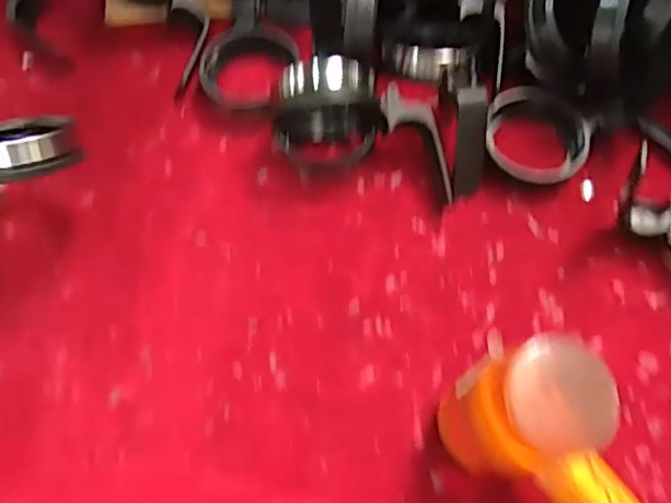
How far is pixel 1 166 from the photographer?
0.35m

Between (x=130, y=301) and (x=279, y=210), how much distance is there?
11.3 cm

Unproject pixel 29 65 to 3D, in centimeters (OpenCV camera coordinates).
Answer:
(-23.8, -14.5, 49.1)

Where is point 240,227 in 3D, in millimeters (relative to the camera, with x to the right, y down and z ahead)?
(-64, -16, 424)

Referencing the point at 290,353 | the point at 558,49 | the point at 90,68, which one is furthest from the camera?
the point at 90,68

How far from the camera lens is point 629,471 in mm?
357

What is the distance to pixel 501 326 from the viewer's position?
0.40 meters

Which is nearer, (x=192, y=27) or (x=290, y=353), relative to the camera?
(x=290, y=353)

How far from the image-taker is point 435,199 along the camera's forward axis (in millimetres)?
432

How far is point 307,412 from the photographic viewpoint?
37.1 cm

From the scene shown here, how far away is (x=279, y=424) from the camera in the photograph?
14.46 inches

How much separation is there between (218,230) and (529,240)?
207 millimetres

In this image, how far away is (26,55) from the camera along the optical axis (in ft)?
1.62

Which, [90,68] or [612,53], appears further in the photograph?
[90,68]

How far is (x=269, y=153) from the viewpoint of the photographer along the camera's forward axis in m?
0.45

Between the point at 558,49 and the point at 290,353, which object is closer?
the point at 290,353

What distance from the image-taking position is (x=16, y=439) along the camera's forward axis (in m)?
0.36

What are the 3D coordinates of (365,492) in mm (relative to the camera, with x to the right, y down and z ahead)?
(17, 135, 354)

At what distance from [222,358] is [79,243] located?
12.9cm

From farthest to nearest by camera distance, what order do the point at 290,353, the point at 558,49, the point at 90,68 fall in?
the point at 90,68, the point at 558,49, the point at 290,353

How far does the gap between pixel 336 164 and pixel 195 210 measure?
0.10 meters

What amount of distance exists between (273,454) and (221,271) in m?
0.12

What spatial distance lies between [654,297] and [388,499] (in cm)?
21.1
